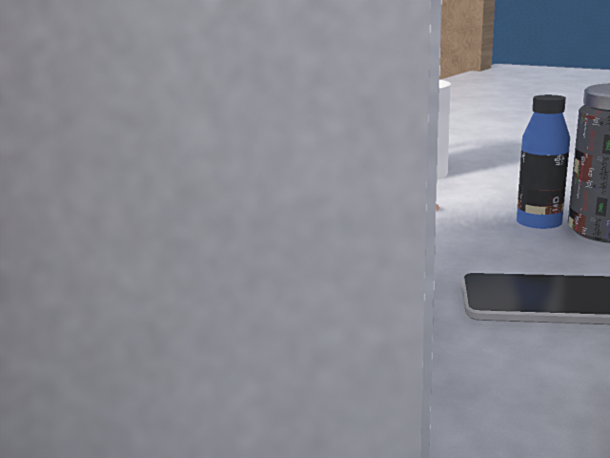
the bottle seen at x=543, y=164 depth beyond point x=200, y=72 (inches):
16
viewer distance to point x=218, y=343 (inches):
11
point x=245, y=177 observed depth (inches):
10
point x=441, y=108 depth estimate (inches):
32
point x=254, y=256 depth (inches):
11
